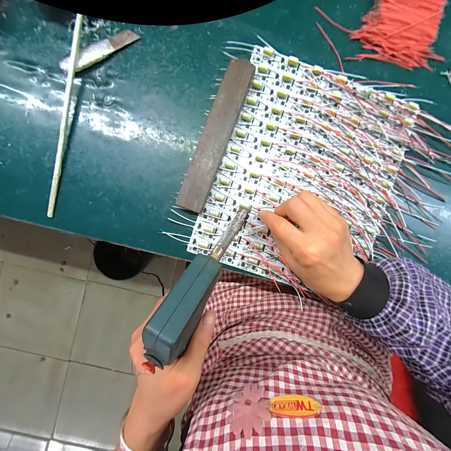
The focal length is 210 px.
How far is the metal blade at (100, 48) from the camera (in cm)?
26.5
